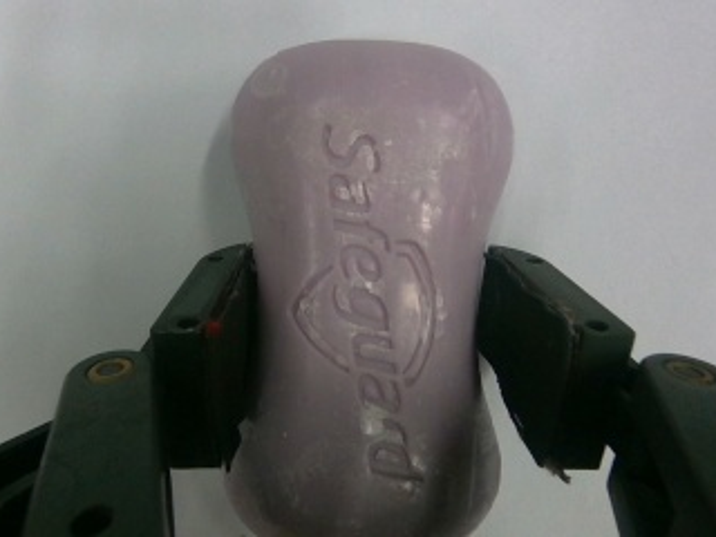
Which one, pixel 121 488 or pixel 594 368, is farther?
pixel 594 368

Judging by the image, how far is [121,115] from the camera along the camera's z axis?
106 millimetres

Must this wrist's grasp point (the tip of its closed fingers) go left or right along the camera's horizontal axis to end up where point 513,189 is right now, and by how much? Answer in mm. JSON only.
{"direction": "right", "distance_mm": 33}

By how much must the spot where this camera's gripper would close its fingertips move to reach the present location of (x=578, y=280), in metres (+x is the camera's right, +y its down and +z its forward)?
(0.049, -0.005, 0.001)

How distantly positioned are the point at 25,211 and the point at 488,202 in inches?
3.96

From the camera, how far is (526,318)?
80 millimetres

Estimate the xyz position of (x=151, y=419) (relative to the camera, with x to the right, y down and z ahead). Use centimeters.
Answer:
(-2.4, 1.8, 5.5)

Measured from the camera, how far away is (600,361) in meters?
0.069

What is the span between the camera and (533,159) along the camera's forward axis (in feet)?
0.370

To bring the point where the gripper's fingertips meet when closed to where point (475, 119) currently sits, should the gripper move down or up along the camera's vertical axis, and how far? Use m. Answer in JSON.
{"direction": "up", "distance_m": 0.030}

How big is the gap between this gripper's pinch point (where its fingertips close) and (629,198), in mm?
65

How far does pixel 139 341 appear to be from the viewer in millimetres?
109

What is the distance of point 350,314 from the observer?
71mm

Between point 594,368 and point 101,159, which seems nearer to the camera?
point 594,368

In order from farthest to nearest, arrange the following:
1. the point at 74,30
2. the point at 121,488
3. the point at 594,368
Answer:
the point at 74,30
the point at 594,368
the point at 121,488

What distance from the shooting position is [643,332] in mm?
117

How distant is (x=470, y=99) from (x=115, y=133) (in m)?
0.079

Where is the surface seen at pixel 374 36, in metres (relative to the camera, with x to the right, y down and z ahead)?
(0.004, -0.052, 0.109)

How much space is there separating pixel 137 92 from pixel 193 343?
0.070 metres

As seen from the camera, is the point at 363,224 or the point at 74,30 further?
the point at 74,30

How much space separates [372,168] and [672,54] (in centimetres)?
8.8

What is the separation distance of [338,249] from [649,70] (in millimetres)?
91

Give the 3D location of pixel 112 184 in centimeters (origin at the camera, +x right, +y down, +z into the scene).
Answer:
(-5.6, -1.9, 10.7)

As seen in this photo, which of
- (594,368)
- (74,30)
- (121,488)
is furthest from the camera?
(74,30)

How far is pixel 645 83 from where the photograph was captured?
11.4 cm

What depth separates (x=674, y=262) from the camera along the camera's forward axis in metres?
0.116
